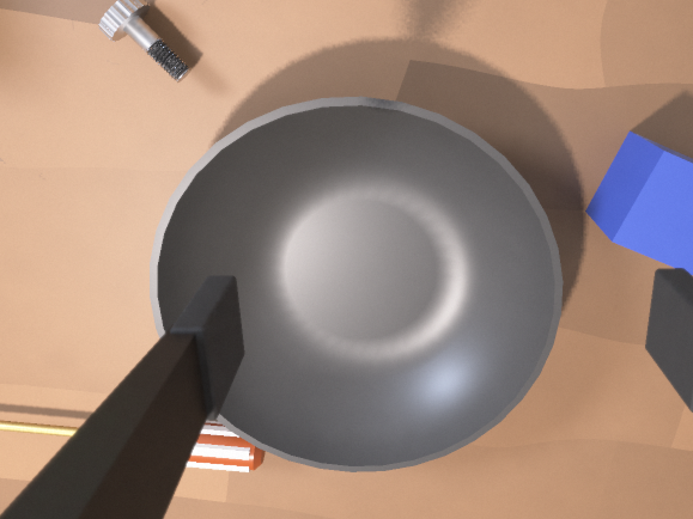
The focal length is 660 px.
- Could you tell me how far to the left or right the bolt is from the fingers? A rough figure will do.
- Left by 11 cm
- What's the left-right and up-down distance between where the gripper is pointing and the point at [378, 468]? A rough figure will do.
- Left by 2 cm, down by 12 cm
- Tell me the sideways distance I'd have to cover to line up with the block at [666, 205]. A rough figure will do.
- Right by 9 cm
